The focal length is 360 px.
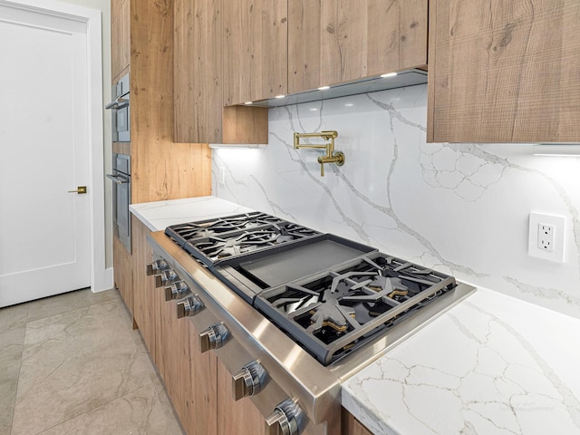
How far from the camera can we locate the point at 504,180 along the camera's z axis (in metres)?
1.00

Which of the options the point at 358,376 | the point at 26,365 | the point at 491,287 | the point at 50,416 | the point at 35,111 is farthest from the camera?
the point at 35,111

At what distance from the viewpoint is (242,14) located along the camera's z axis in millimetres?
1488

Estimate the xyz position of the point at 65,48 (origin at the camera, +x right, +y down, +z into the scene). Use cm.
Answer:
(-185, -139, 295)

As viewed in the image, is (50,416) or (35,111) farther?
(35,111)

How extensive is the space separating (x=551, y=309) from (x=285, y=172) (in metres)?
1.25

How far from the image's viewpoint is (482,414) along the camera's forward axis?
0.58 meters

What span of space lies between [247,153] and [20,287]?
7.72 feet

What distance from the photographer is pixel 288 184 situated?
1835mm

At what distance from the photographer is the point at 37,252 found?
3023 mm

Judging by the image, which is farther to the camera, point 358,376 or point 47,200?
point 47,200

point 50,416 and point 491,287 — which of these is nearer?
point 491,287

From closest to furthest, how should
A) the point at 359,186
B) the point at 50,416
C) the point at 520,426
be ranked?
the point at 520,426 → the point at 359,186 → the point at 50,416

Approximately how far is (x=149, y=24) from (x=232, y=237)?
1653mm

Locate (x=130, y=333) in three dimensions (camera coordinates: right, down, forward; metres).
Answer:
(-1.14, 0.82, 2.54)

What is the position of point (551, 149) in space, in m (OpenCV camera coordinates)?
(0.63, -0.17, 0.87)

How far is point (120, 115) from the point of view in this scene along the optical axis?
8.56ft

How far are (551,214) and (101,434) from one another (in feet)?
6.59

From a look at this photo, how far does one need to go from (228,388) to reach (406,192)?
0.86 m

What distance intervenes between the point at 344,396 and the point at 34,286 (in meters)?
3.30

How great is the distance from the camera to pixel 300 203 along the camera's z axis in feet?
5.79

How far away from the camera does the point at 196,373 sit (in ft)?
4.35

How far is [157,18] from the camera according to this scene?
7.63 ft
